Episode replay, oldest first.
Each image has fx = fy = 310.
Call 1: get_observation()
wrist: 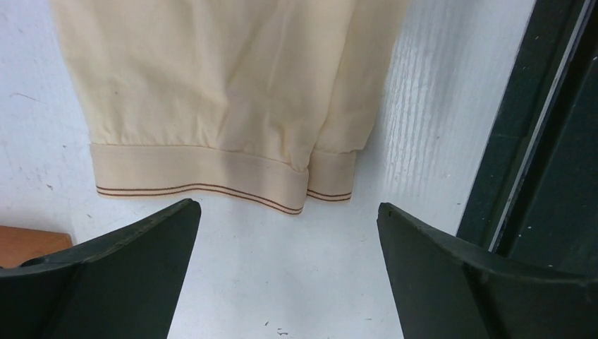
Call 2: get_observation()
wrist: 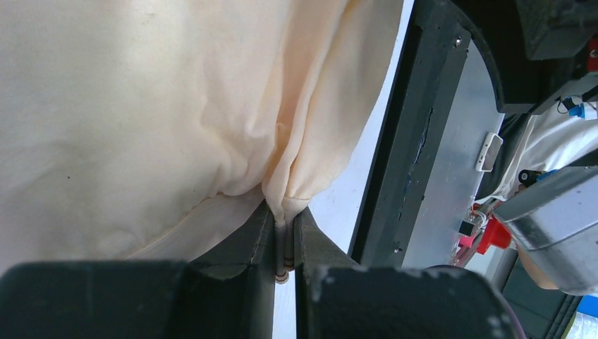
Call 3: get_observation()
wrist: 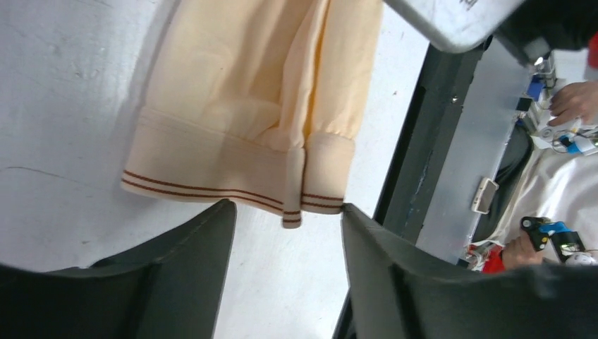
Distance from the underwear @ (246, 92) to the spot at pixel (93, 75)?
Best guess: 6.6 cm.
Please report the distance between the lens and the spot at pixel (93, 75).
I'd say 11.8 cm.
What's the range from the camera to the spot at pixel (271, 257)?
Depth: 23.2 cm.
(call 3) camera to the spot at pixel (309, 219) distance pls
The spot at pixel (309, 219) sits about 25.2 cm away.
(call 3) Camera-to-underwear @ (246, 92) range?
About 15.7 cm from the camera.
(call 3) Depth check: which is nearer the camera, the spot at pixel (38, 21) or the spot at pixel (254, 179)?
That would be the spot at pixel (38, 21).
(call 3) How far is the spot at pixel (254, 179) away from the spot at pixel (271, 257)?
Estimated: 8.9 cm.
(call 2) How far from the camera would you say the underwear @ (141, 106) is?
Its depth is about 11.1 cm.
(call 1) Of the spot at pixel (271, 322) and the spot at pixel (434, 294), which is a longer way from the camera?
The spot at pixel (271, 322), it's more distant.
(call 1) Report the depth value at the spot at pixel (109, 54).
It's 17.8 cm away.
